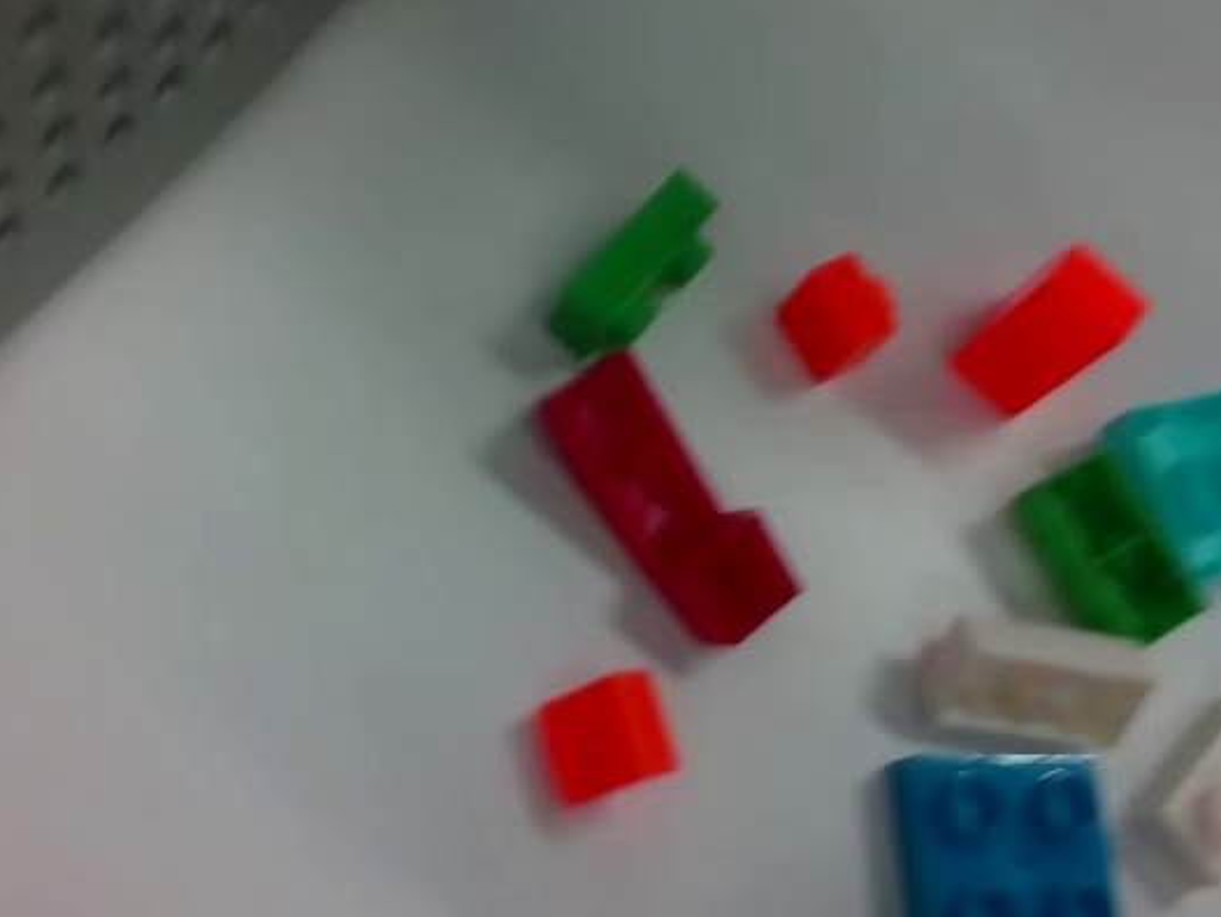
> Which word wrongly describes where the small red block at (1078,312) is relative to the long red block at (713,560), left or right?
left
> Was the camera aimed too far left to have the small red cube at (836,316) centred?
yes
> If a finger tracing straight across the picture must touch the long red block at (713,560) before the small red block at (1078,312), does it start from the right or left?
left
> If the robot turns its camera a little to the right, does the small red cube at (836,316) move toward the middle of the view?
yes
